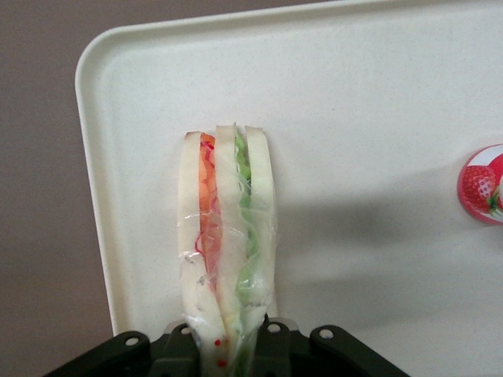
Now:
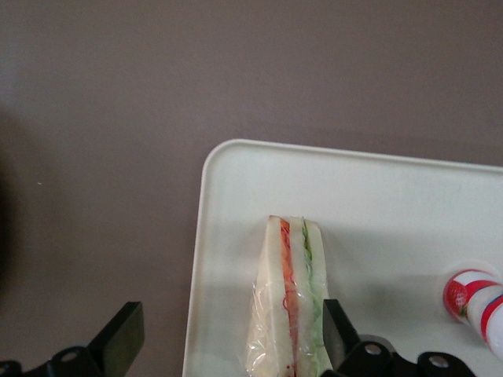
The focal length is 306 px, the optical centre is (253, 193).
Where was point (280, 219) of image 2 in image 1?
[201, 134]
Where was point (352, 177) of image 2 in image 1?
[295, 53]
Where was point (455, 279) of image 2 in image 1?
[471, 163]
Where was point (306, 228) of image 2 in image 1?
[242, 137]
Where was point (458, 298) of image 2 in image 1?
[482, 186]
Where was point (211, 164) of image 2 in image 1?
[87, 80]
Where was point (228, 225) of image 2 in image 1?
[136, 163]
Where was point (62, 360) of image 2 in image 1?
on the gripper
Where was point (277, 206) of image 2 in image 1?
[199, 119]
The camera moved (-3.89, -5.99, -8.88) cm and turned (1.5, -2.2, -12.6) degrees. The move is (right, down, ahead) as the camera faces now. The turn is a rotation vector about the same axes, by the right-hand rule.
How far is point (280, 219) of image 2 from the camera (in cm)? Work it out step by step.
In image 1: (201, 134)
Lens distortion: small
With the camera's turn undone = (201, 134) rotated by (-1.5, 2.2, 12.6) degrees = (226, 134)
Shift in y = 134 - 219 = -85 px
Pixels from centre = 134 - 193 = -59 px
Depth = (focal length · move down - pixels from centre · move ahead) / shift = (306 · (-5.99) - (-59) · (-8.88)) / (-85) = (-1832.94 - 523.92) / (-85) = -2356.86 / (-85) = 27.7 cm
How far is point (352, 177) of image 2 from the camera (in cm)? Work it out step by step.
In image 1: (295, 53)
Lens distortion: small
With the camera's turn undone = (295, 53) rotated by (-1.5, 2.2, 12.6) degrees = (335, 75)
Shift in y = 75 - 177 = -102 px
Pixels from centre = 75 - 193 = -118 px
Depth = (focal length · move down - pixels from centre · move ahead) / shift = (306 · (-5.99) - (-118) · (-8.88)) / (-102) = (-1832.94 - 1047.84) / (-102) = -2880.78 / (-102) = 28.2 cm
